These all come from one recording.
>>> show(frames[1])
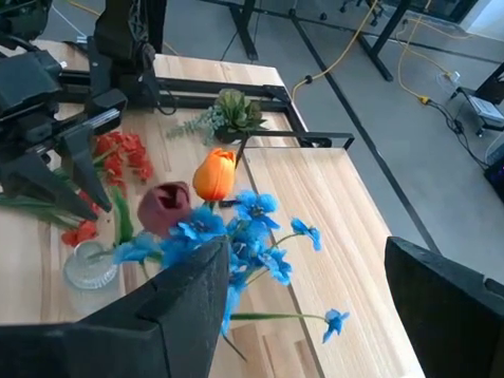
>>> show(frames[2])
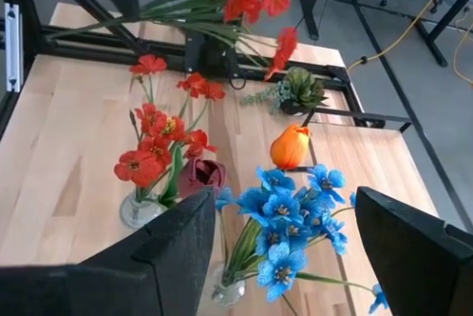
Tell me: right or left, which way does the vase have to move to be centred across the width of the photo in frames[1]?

right

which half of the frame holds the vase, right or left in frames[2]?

left

